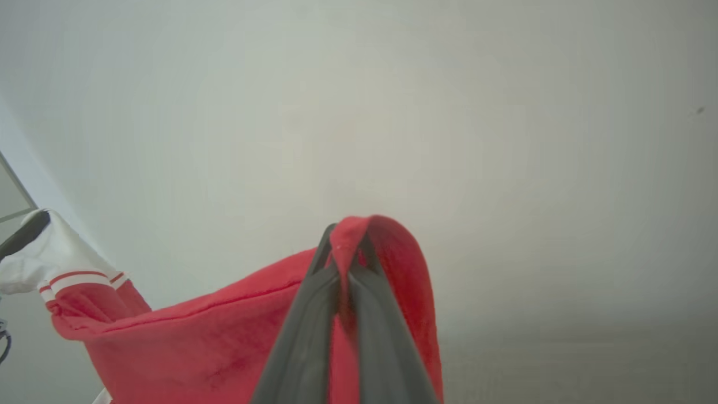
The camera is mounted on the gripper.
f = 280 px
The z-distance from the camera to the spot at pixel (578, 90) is 34.8 cm.
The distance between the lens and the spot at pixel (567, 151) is 36.9 cm.
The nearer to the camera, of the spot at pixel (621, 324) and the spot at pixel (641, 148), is the spot at pixel (641, 148).
